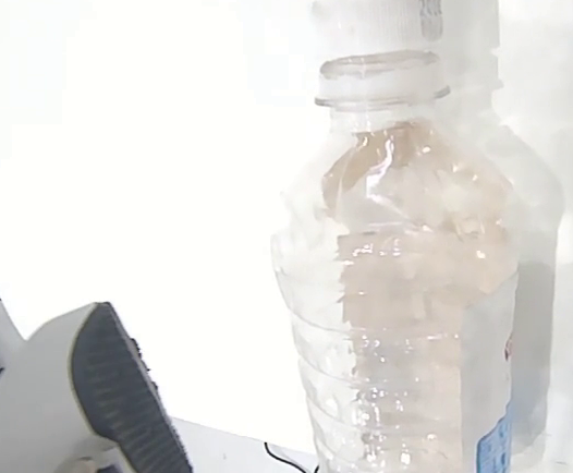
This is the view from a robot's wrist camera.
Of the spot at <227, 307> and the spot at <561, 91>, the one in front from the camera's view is the spot at <561, 91>.
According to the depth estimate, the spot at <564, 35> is 12.6 centimetres from the camera.
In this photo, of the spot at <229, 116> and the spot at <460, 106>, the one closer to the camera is the spot at <460, 106>.
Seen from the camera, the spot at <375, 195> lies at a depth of 17.0 centimetres.
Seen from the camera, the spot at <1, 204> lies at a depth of 29.2 centimetres.
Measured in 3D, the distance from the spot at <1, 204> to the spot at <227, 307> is 13.6 centimetres.
